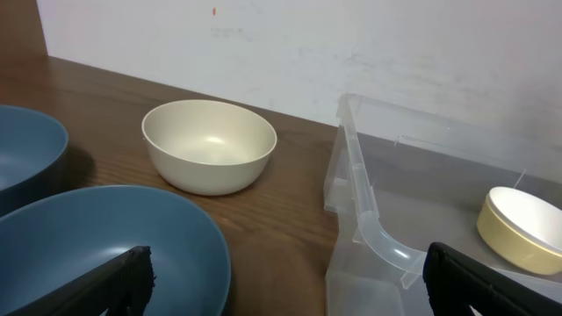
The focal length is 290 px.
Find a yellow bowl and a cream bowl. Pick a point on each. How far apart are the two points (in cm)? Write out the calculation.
Yellow bowl: at (529, 255), depth ~ 33.5 cm
Cream bowl: at (212, 140), depth ~ 43.9 cm
Difference in the image plane ~ 42.7 cm
Depth difference = 43.9 - 33.5 = 10.4 cm
Distance = sqrt(difference in the image plane**2 + depth difference**2) = sqrt(42.7**2 + 10.4**2) = 43.9 cm
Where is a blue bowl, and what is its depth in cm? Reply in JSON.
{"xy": [68, 232], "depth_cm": 24.1}
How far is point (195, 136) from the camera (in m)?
0.430
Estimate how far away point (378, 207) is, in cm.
40.2
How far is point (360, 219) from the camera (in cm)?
17.8
